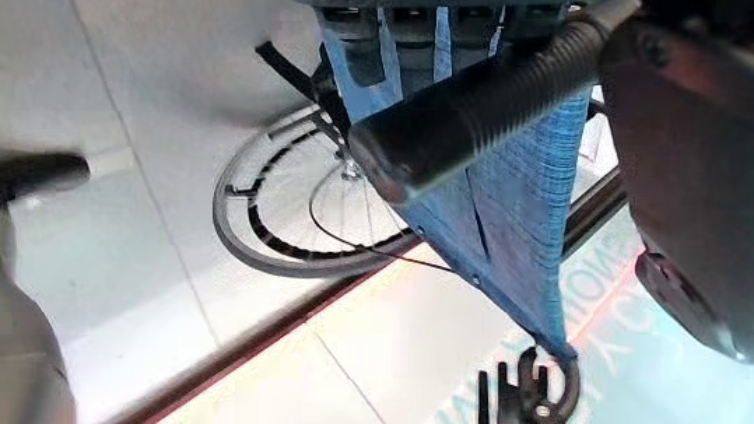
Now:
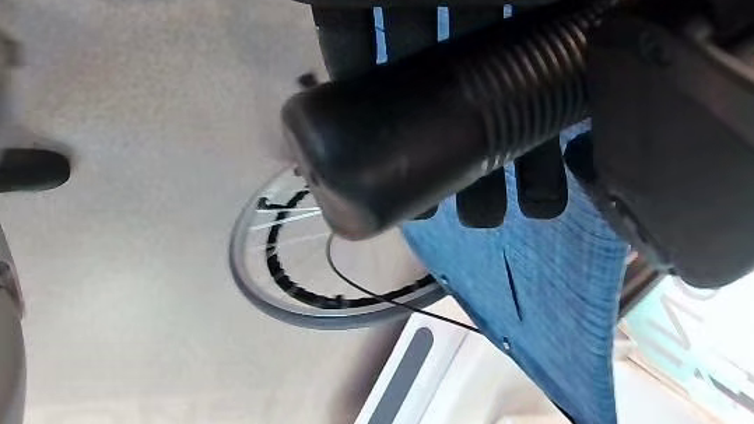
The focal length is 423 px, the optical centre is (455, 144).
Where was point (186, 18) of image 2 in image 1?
out of view
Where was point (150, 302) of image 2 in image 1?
[141, 268]
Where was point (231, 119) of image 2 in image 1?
[199, 91]
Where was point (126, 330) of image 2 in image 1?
[122, 295]
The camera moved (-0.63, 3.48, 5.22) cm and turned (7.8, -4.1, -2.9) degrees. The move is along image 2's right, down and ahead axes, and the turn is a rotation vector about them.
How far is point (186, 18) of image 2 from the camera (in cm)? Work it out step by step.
Same point in image 1: out of view, so can't triangulate
Depth ~ 67.4 cm
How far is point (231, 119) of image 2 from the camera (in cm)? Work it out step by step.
Same point in image 1: (199, 91)
Lens distortion: small
Without the rotation = (199, 91) rotated by (-7.8, 4.1, 2.9) degrees = (242, 138)
Disparity in y = 138 - 119 = 19 px
Pixels from centre = 138 - 144 = -6 px
Depth = (focal length * move down - pixels from centre * move ahead) / disparity = (423 * 3.48 - (-6) * 5.22) / 19 = (1472.04 - (-31.32)) / 19 = 1503.36 / 19 = 79.1 cm
